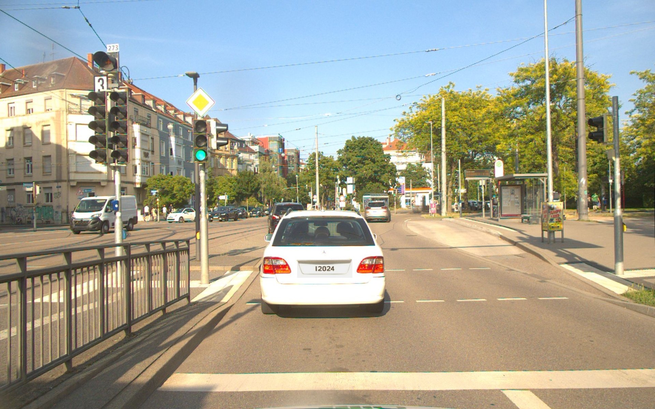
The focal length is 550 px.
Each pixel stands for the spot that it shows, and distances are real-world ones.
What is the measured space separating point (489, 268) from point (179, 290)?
26.3 feet

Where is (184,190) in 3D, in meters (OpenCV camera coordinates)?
(-18.59, -1.30, 69.11)

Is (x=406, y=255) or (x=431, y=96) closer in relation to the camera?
(x=406, y=255)

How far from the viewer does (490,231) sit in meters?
24.5

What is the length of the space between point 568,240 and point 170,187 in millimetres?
57589

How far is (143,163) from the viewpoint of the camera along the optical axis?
70.3 m

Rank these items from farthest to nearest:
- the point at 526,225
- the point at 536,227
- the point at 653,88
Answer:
the point at 653,88 > the point at 526,225 > the point at 536,227

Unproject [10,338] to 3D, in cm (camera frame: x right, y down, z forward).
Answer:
(-208, 85, 356)

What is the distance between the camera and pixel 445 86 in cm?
6004

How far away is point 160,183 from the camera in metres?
68.2

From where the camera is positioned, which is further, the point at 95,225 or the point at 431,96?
the point at 431,96

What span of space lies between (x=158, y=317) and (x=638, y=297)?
7.07 meters

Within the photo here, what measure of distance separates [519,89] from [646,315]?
3769 centimetres

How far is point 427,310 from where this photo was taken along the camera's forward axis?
8190 millimetres

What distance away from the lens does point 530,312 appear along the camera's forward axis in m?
7.92

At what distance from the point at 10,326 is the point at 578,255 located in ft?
44.7

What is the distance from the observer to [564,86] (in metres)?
37.5

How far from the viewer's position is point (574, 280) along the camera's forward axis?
35.7 feet

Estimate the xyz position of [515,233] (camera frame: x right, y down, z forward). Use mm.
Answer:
(7291, 1232, 21927)

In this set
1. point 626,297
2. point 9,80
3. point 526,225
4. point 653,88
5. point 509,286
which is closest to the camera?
point 626,297

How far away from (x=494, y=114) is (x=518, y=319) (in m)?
33.6

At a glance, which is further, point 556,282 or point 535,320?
point 556,282

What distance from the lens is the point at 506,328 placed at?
7.04 metres
